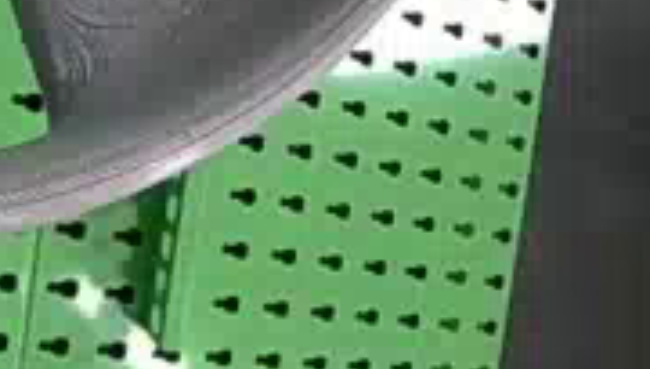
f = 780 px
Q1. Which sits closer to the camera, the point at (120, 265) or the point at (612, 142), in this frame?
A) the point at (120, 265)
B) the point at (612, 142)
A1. A

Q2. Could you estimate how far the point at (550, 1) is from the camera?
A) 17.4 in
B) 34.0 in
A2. B

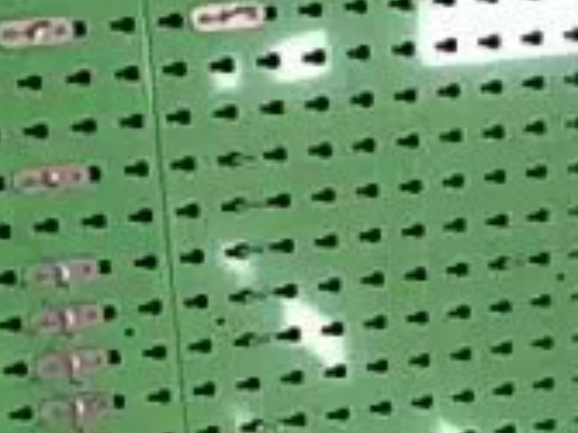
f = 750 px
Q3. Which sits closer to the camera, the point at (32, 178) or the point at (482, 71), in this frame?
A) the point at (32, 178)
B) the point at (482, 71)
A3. A

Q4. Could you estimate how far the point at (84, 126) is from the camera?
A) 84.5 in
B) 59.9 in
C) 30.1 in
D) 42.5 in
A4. C

